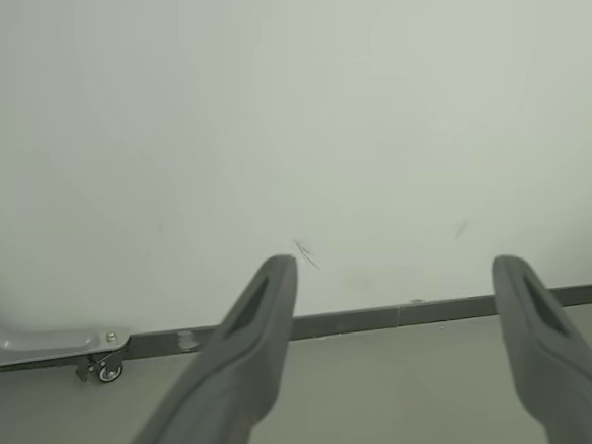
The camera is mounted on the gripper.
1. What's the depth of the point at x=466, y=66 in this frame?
Somewhere near 67.4 cm.
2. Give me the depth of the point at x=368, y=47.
That's 66.3 cm.
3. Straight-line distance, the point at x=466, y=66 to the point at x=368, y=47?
~14.6 cm
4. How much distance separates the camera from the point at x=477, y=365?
The point at x=477, y=365 sits about 78.6 cm away.
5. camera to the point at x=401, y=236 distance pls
The camera is 81.0 cm from the point at x=401, y=236.
